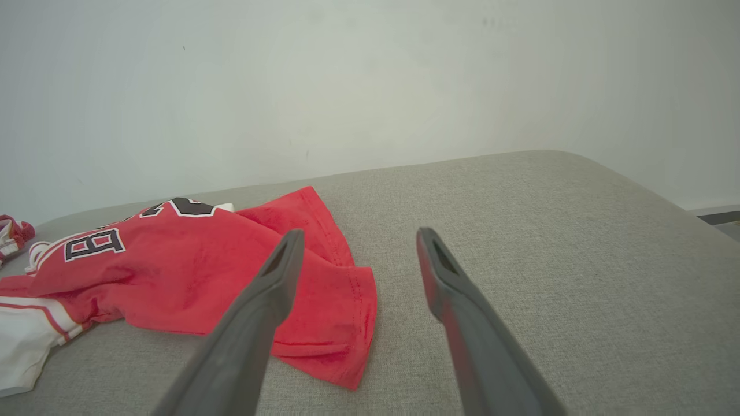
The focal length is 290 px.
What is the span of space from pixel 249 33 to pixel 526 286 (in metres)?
0.617

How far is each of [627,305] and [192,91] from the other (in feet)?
2.455

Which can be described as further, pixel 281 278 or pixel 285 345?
pixel 285 345

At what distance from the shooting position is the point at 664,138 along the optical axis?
58.9cm

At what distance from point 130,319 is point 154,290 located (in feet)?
0.085

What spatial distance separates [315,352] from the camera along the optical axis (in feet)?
0.630

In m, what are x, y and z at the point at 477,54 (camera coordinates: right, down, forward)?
(0.201, -0.333, 0.529)

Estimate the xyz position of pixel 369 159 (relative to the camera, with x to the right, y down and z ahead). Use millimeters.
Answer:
(-4, -160, 634)

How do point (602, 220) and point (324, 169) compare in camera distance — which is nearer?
point (602, 220)

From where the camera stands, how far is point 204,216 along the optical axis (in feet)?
0.856

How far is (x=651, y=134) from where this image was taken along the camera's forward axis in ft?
1.924

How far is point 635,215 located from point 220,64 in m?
0.698

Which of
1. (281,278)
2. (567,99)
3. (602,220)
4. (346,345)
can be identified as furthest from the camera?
(567,99)

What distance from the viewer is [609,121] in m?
0.578

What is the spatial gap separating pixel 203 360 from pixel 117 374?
0.233 m

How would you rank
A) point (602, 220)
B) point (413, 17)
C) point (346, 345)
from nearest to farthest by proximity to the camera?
point (346, 345) → point (602, 220) → point (413, 17)

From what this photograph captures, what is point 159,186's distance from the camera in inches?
26.61

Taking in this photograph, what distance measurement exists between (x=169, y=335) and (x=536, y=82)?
0.698 m

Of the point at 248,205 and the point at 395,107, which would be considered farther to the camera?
the point at 395,107

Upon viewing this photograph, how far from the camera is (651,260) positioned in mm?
230

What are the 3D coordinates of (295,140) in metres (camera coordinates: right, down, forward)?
(-0.167, -0.198, 0.617)

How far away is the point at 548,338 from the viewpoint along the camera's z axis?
7.43 inches

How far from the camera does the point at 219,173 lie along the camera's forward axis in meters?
0.657
